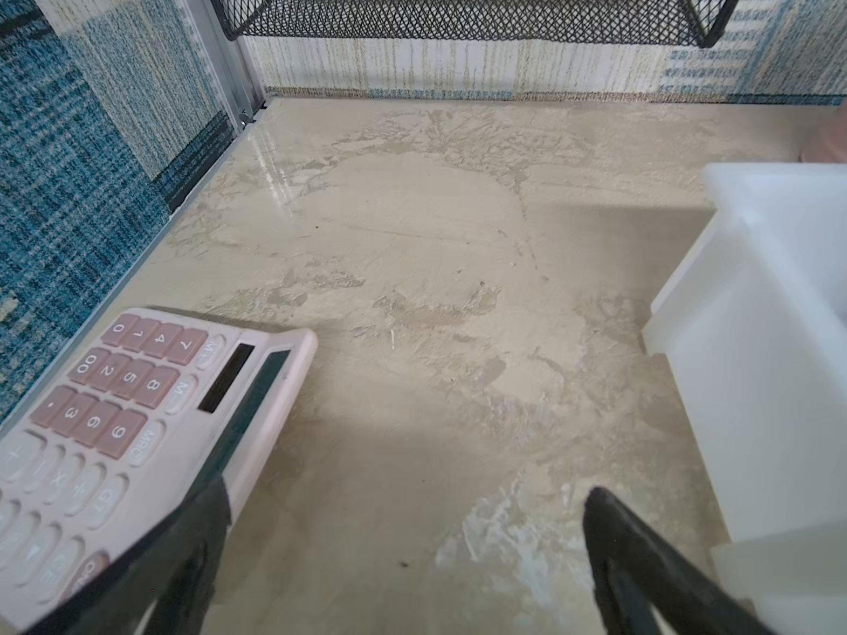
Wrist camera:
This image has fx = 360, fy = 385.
What lateral offset do the fingertips have to make up to be aligned with the pink calculator (meters)?
left by 0.135
What lateral offset do the fingertips have to make up to be aligned with the white bin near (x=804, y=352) (meters)?
right by 0.113
what's the forward distance to the white bin from the fingertips along the approach axis
Give it in meters. Digits only.
0.022
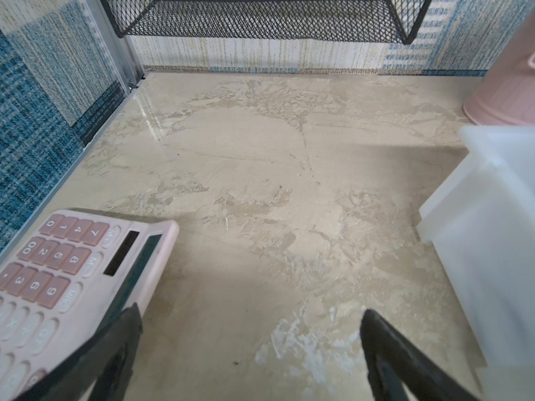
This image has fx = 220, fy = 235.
What lateral offset do the fingertips have to make up to be aligned with the pink calculator near (x=56, y=277) (meters)?
left by 0.136
what's the forward distance to the pink calculator near (x=56, y=277) from the fingertips along the approach axis
Give it in meters. Digits only.
0.057
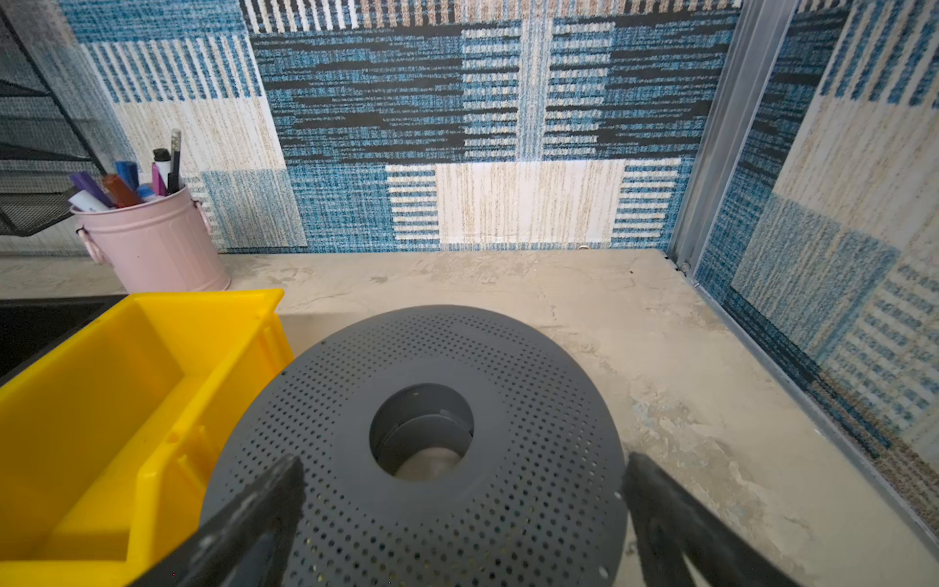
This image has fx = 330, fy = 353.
What lateral offset do the fingertips have to make up to be aligned with the gray round reel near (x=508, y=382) (meters)?
right by 0.029
what's the forward distance to the gray round reel from the fingertips along the approach axis
Give it in meters. Digits only.
0.096
